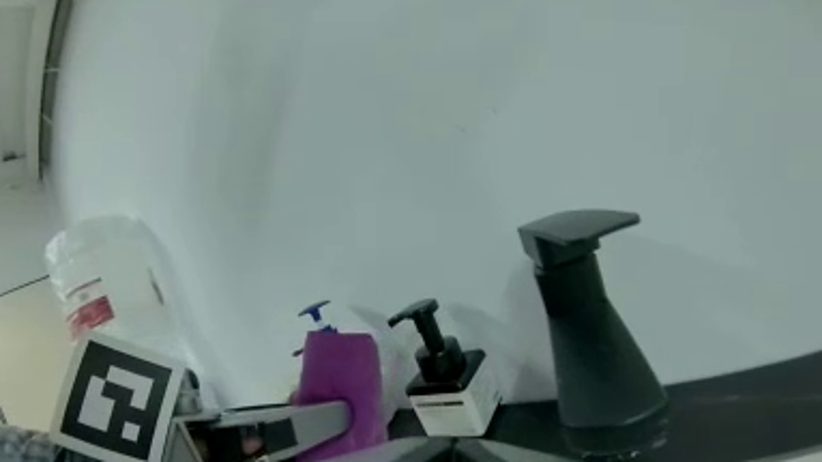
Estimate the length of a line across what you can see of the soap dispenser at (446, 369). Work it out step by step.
Actual size ~ 8.3 cm
Opposite edges: (408, 385), (484, 355)
Size in the image = sqrt((484 - 408)**2 + (385 - 355)**2) = 82 px
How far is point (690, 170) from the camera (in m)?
0.209
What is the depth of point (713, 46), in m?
0.170
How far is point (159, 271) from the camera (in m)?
0.666
